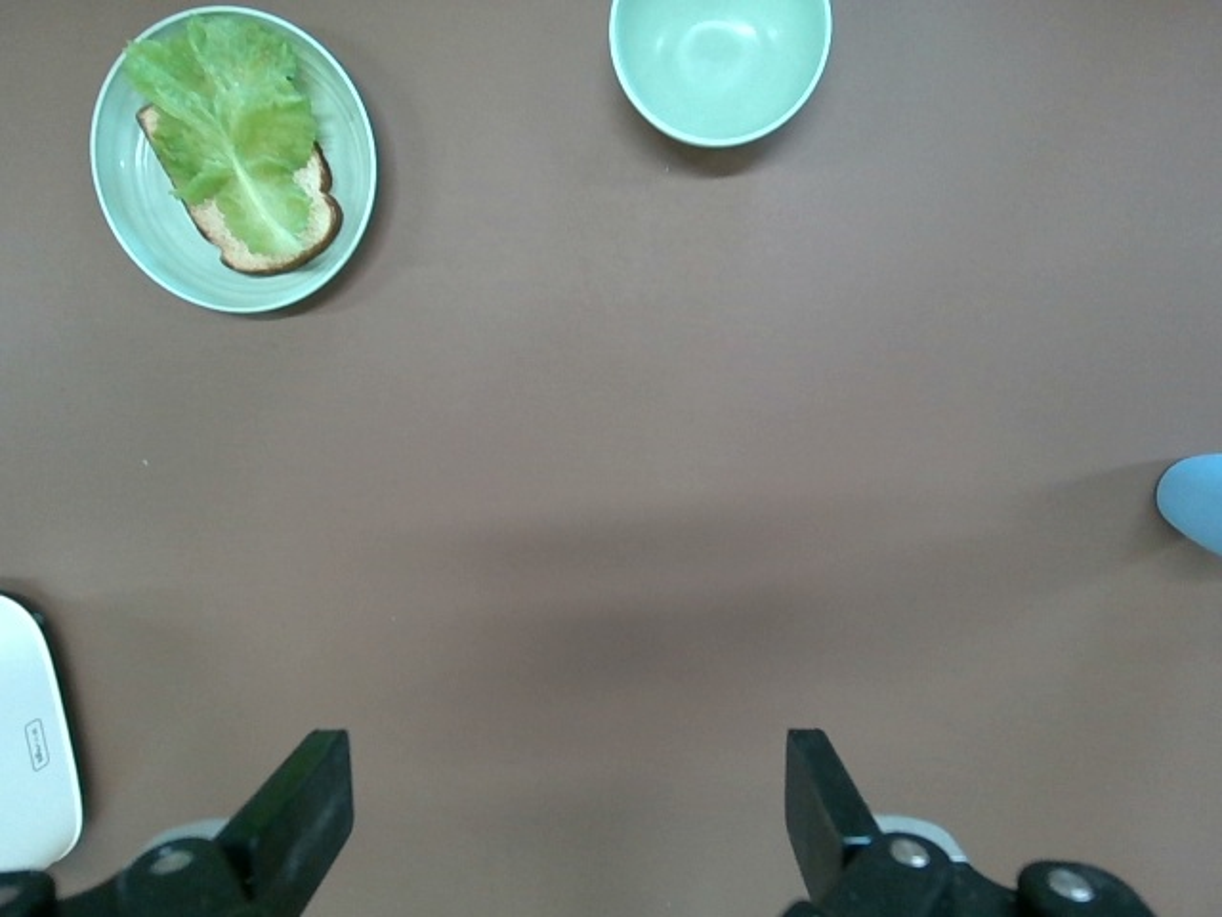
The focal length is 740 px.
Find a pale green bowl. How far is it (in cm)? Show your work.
Pixel: (720, 67)
Opposite edges: (615, 74), (821, 74)
Apparent size = 821 - 615 = 206 px
Physical size ≈ 12.7 cm
Depth = focal length · physical size / apparent size = 740 · 12.7 / 206 = 45.6 cm
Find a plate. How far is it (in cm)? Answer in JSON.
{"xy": [115, 228], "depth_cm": 51.1}
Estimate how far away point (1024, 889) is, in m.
0.096
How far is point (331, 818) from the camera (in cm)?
14.1
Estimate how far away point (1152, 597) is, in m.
0.541
